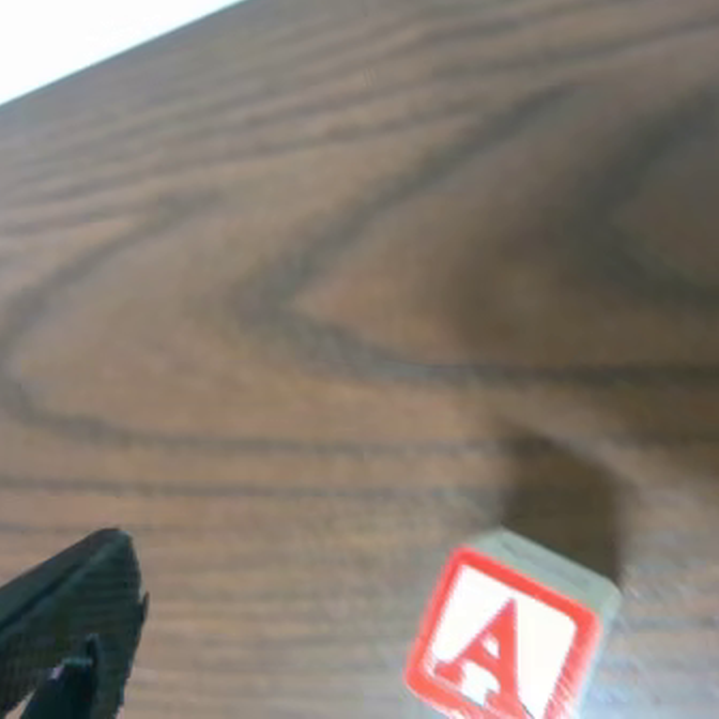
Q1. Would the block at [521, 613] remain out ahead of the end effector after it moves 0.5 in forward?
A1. Yes

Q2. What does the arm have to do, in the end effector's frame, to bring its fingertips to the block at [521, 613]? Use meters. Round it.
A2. 0.02 m right, 0.03 m down, 0.02 m forward

